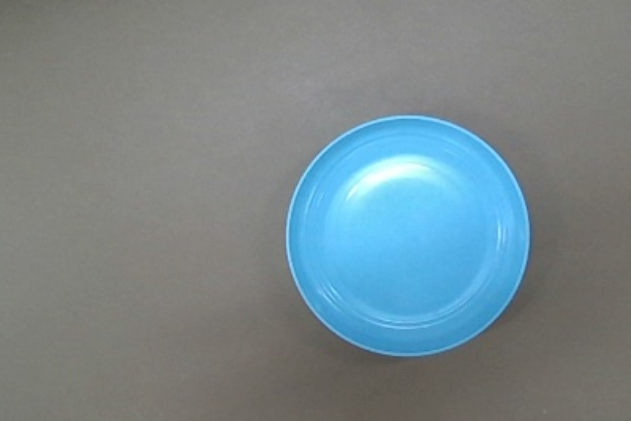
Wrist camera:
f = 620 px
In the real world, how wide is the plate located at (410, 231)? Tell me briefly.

That'd be about 19.8 centimeters.

